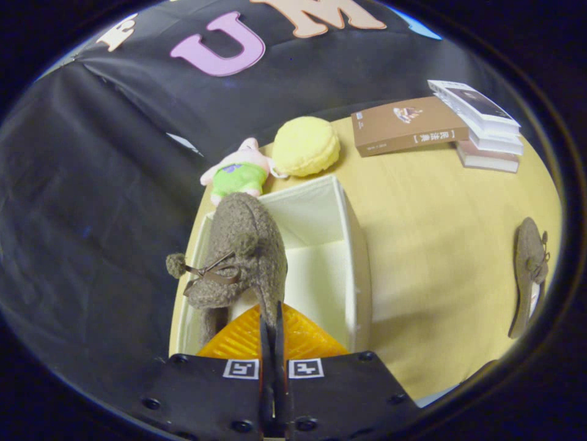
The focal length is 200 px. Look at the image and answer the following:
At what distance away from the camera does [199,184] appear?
801 mm

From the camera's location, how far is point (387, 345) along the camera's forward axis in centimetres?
21.9

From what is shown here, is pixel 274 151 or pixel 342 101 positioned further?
pixel 342 101

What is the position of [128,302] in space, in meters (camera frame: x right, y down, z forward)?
(-0.490, 0.280, 0.399)

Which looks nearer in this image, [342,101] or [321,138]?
[321,138]

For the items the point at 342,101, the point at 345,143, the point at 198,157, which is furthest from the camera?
the point at 198,157

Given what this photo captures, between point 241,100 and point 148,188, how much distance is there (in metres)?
0.52

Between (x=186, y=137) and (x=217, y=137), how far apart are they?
0.15 meters

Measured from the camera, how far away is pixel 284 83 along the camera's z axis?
1.845ft

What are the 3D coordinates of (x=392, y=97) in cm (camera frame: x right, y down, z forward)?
(38.1, -52.3, 53.7)

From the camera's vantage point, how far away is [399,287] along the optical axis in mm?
265

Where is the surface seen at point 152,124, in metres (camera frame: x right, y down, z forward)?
(-0.586, -0.490, 0.606)

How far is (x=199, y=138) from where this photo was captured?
0.76 metres

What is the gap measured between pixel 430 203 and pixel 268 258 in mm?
322

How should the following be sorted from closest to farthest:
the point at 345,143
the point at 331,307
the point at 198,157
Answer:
the point at 331,307, the point at 345,143, the point at 198,157

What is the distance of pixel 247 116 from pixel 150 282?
31.08 inches

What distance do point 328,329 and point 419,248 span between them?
20.4cm

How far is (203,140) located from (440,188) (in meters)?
0.89

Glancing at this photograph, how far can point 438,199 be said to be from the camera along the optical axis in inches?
11.76

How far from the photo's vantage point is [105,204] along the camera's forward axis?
41.0 centimetres

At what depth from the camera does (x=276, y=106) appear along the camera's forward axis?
0.65 m

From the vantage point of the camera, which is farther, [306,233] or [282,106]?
[282,106]

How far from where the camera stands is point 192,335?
201mm
